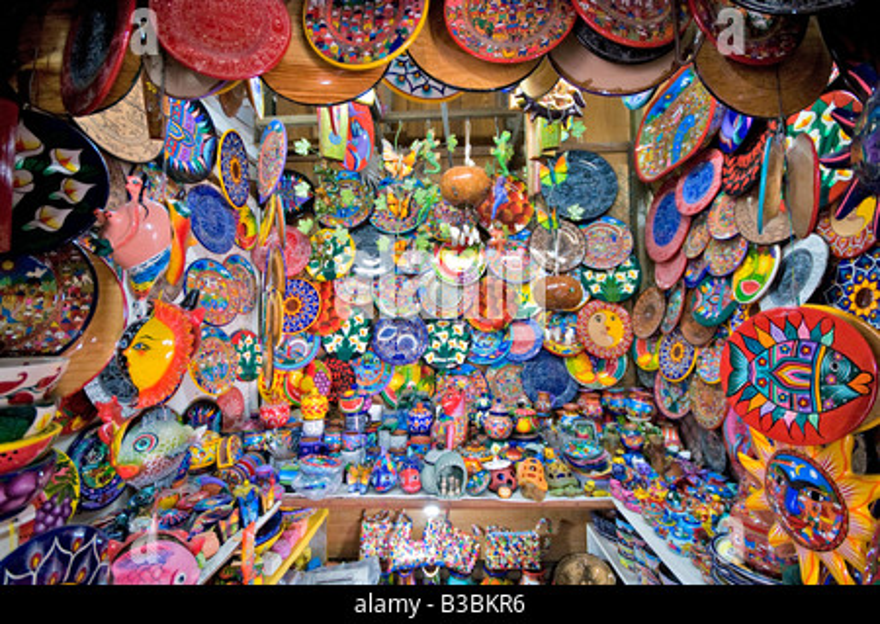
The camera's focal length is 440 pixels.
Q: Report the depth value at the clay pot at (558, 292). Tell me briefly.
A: Depth: 169 centimeters.
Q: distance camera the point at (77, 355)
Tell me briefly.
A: That's 86 centimeters.
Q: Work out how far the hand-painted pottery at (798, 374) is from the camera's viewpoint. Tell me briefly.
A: 80 centimeters or so.
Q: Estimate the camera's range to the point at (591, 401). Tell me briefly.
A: About 195 centimeters.
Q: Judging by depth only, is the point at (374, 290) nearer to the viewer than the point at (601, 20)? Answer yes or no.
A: No
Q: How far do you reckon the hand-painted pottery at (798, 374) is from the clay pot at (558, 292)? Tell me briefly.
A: Around 93 centimeters, point to point.
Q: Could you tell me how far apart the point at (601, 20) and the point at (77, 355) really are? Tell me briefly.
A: About 115 centimeters apart.
